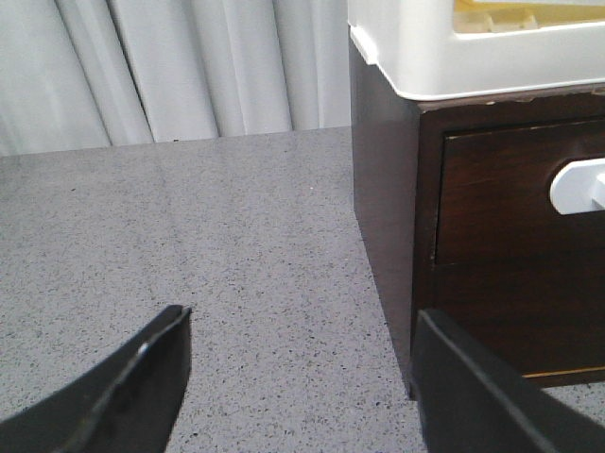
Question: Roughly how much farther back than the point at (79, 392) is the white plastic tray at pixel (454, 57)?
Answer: about 13.7 cm

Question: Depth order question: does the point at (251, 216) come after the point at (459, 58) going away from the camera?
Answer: yes

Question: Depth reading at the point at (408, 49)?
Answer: about 21.8 cm

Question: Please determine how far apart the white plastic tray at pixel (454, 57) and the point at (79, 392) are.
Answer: about 19.7 cm

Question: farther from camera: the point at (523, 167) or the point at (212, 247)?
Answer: the point at (212, 247)

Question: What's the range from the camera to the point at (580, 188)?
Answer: about 23.6 cm

